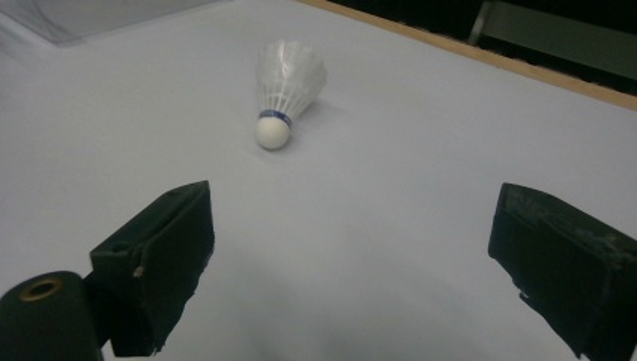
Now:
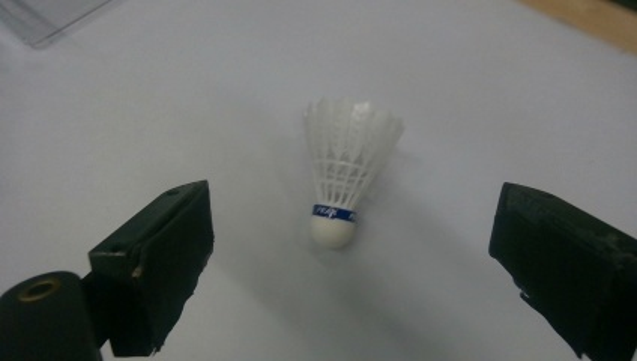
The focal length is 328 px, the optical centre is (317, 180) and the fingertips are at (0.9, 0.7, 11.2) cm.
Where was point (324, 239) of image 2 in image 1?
[266, 137]
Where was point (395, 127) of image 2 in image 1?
[324, 72]
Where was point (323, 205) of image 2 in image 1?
[266, 110]
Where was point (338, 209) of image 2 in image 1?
[276, 112]
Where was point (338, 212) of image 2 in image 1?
[276, 113]
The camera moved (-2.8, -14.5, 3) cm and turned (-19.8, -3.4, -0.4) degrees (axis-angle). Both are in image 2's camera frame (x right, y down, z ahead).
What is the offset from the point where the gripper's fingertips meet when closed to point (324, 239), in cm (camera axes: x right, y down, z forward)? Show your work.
Match in image 1: (266, 137)
Lens distortion: small
Without the rotation = (266, 137) rotated by (19.8, 3.4, 0.4) degrees = (282, 11)
Shift in y = 11 - 239 = -228 px
Pixels from centre = 11 - 180 = -169 px
Depth = (focal length · move down - pixels from centre · move ahead) / shift = (328 · (-14.5) - (-169) · 3) / (-228) = (-4756 - (-507)) / (-228) = -4249 / (-228) = 18.6 cm
Right of the camera = (x - centre x) · depth / focal length = (324 - 317) · 18.6 / 328 = 0.4 cm
Down from the camera = (y - centre y) · depth / focal length = (239 - 180) · 18.6 / 328 = 3.3 cm
From the fingertips = (right, down, depth) - fingertips = (0.4, 3.3, 18.6) - (0.9, 0.7, 11.2) = (-0.5, 2.6, 7.4) cm
Between the fingers? no
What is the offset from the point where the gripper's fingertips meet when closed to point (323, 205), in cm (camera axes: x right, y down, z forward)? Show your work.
Match in image 1: (266, 110)
Lens distortion: small
Without the rotation = (266, 110) rotated by (19.8, 3.4, 0.4) degrees = (281, -23)
Shift in y = -23 - 205 = -228 px
Pixels from centre = -23 - 180 = -203 px
Depth = (focal length · move down - pixels from centre · move ahead) / shift = (328 · (-14.5) - (-203) · 3) / (-228) = (-4756 - (-609)) / (-228) = -4147 / (-228) = 18.2 cm
Right of the camera = (x - centre x) · depth / focal length = (323 - 317) · 18.2 / 328 = 0.3 cm
Down from the camera = (y - centre y) · depth / focal length = (205 - 180) · 18.2 / 328 = 1.4 cm
From the fingertips = (right, down, depth) - fingertips = (0.3, 1.4, 18.2) - (0.9, 0.7, 11.2) = (-0.6, 0.7, 7.0) cm
Between the fingers? no
